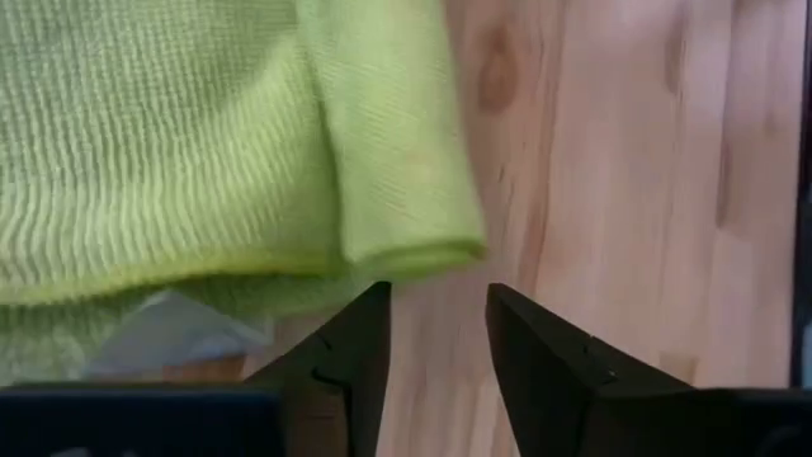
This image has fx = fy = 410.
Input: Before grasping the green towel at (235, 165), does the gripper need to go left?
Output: yes
